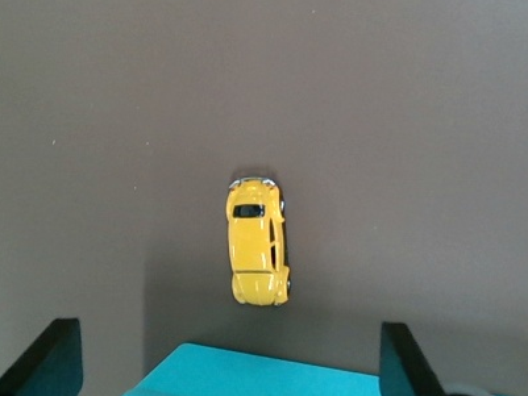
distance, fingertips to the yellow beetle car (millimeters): 243
